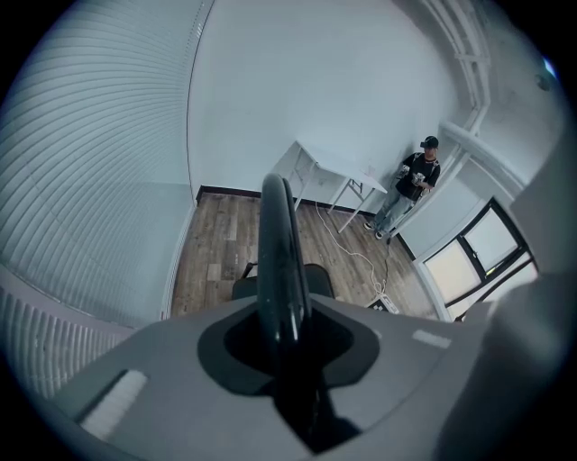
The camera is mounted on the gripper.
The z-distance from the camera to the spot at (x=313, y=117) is 93.2 cm.
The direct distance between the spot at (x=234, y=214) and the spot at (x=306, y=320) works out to 128.0 cm.
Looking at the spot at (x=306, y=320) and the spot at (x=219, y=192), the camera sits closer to the spot at (x=306, y=320).
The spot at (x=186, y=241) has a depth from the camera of 93.3 cm.
